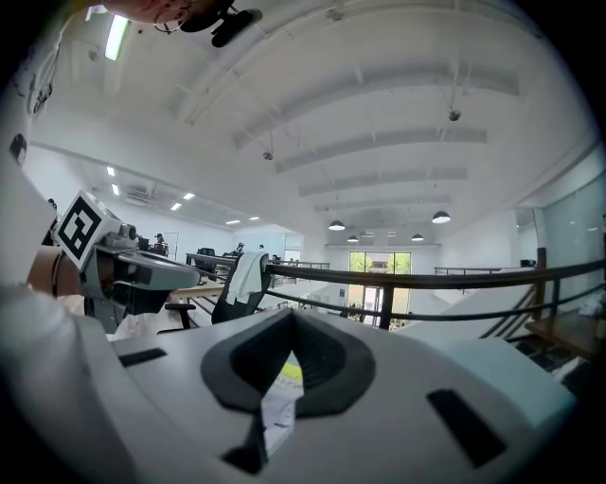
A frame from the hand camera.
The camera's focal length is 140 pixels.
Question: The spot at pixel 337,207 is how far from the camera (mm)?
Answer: 5669 millimetres

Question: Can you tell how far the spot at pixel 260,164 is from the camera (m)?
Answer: 3.649 metres

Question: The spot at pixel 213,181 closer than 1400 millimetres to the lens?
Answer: no

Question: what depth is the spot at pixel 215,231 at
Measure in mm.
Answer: 5619 millimetres

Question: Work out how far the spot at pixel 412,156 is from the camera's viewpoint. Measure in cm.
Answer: 278.4 centimetres

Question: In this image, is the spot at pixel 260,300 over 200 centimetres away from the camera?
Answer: no

